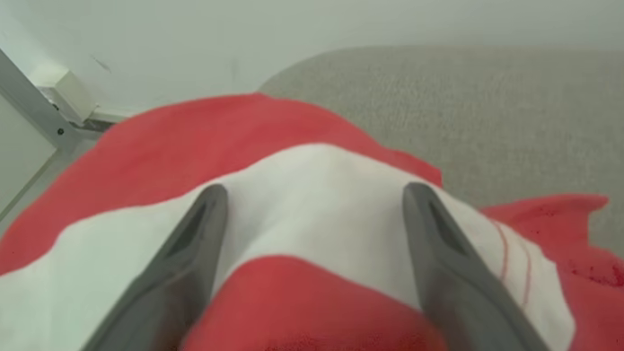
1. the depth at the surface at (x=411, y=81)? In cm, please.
27.5 centimeters
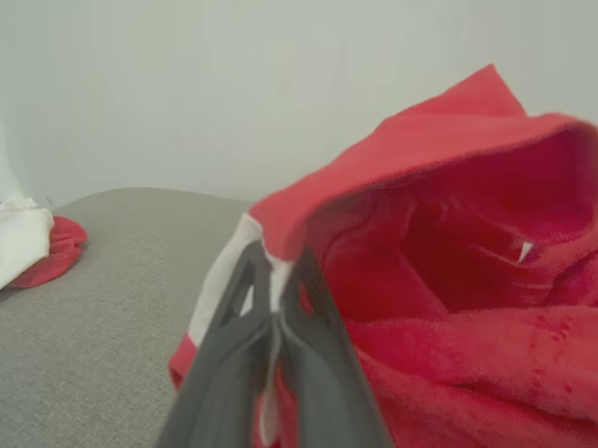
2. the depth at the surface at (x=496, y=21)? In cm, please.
48.5 centimeters
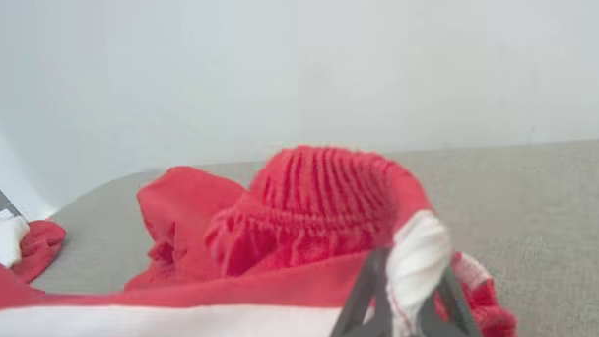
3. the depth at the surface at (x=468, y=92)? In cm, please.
54.7 centimeters
